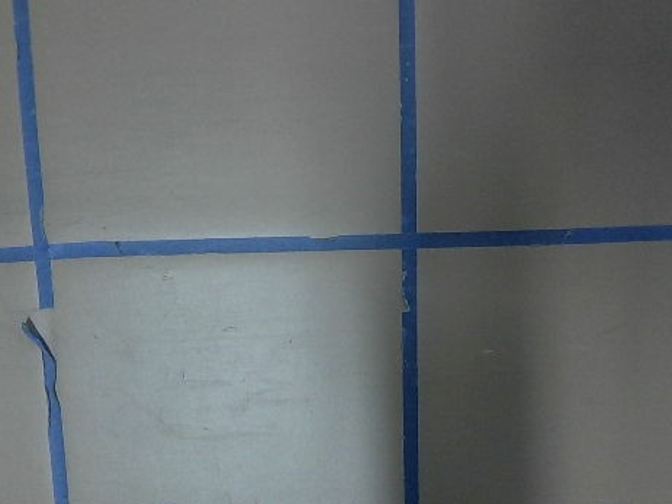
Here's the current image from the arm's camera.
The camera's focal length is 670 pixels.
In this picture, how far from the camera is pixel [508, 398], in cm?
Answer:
Depth: 44.6 centimeters.
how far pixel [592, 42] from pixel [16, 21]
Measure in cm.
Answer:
Around 36.0 centimeters, point to point.
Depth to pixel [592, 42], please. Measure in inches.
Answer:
It's about 16.7 inches away.
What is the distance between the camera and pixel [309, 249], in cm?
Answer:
It's about 43.8 centimeters away.
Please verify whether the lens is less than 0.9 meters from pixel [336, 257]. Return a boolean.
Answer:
true
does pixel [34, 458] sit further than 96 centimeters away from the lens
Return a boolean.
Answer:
false
